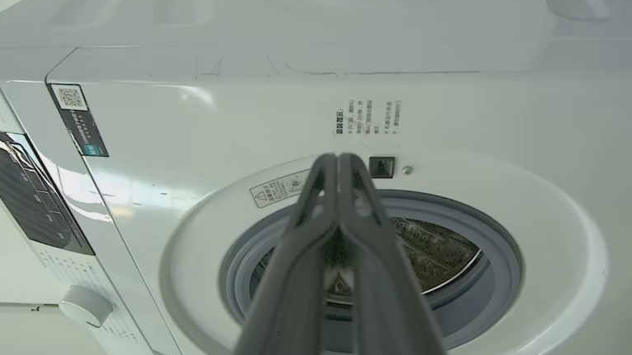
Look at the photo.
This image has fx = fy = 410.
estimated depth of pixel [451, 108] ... 29 centimeters.
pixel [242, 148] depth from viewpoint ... 32 centimeters.
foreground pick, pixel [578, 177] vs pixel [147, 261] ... Pixel [578, 177].
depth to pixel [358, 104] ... 29 centimeters.
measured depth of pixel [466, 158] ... 32 centimeters.
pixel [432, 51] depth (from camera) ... 30 centimeters.
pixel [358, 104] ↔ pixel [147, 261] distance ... 28 centimeters.
